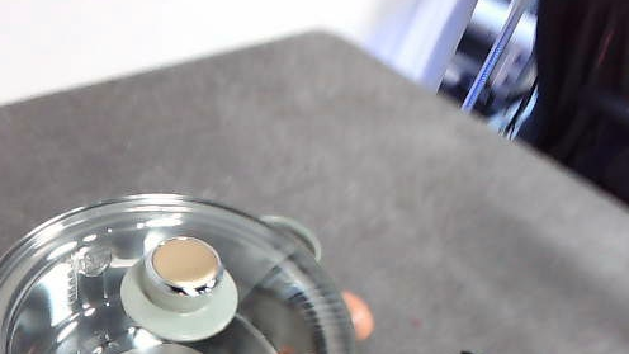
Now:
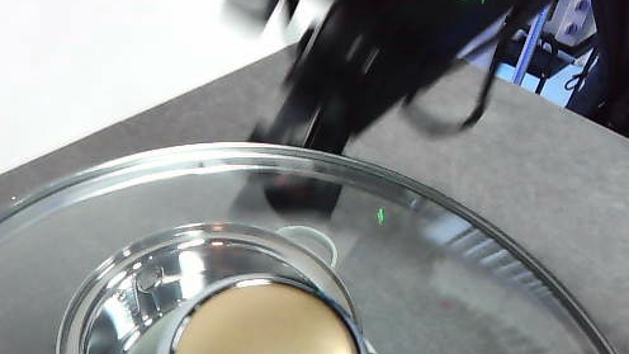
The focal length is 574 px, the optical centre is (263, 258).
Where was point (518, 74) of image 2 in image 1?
[466, 108]
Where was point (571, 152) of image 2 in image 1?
[529, 184]
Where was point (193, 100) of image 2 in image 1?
[146, 81]
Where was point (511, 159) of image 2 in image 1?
[473, 183]
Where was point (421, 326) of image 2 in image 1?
[388, 344]
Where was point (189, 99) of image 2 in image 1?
[142, 79]
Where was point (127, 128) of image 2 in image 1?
[69, 99]
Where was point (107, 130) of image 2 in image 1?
[46, 97]
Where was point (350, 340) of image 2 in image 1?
moved
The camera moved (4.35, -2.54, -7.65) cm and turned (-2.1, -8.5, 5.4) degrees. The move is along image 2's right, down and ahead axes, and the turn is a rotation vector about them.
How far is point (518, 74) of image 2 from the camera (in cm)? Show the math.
Match in image 1: (466, 108)
Lens distortion: small
Corrected for the turn = (466, 108) rotated by (2.1, 8.5, -5.4) degrees = (553, 50)
Disparity in x = 553 − 518 = 35 px
Pixels from centre = 553 − 263 = 290 px
Depth = (focal length × move right − pixels from centre × move ahead) ÷ disparity = (574 × 4.35 − 290 × (-7.65)) ÷ 35 = (2496.9 − (-2218.5)) ÷ 35 = 4715.4 ÷ 35 = 134.7 cm
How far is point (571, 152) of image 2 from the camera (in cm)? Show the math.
Match in image 1: (529, 184)
Lens distortion: small
Corrected for the turn = (529, 184) rotated by (2.1, 8.5, -5.4) degrees = (633, 124)
Disparity in x = 633 − 571 = 62 px
Pixels from centre = 633 − 263 = 370 px
Depth = (focal length × move right − pixels from centre × move ahead) ÷ disparity = (574 × 4.35 − 370 × (-7.65)) ÷ 62 = (2496.9 − (-2830.5)) ÷ 62 = 5327.4 ÷ 62 = 85.9 cm
